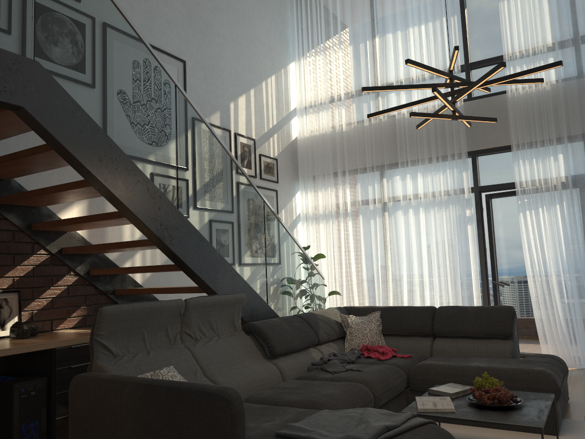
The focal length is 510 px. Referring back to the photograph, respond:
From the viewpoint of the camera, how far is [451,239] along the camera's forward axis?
610 cm

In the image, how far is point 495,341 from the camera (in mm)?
4126

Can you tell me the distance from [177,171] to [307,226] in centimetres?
374

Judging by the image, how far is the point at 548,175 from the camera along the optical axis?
17.9 ft

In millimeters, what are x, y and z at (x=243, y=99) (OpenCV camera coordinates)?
(-606, -1485, 6287)

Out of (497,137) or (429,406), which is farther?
(497,137)

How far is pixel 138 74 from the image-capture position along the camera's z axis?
3.29 m

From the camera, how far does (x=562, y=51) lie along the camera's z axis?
551 cm

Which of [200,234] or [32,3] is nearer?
[32,3]

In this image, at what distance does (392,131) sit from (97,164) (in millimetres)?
4521

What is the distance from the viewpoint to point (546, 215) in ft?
18.0

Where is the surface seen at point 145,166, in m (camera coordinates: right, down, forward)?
(-0.95, -0.35, 3.28)

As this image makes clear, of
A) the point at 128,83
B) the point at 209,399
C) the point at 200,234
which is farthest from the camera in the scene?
the point at 200,234

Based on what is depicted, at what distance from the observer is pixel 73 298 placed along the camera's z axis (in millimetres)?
4039

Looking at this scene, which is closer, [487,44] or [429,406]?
[429,406]

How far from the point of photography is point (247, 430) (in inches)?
91.2

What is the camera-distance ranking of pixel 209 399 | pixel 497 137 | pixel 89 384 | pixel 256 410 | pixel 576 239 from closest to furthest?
pixel 209 399, pixel 89 384, pixel 256 410, pixel 576 239, pixel 497 137

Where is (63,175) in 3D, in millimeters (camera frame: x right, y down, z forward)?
(-1834, -350, 4060)

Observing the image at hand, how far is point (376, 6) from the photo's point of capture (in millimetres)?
6744

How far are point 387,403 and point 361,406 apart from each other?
53 cm

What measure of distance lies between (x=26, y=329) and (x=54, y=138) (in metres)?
1.50

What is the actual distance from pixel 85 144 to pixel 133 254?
1.91 m

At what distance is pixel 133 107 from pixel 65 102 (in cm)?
52
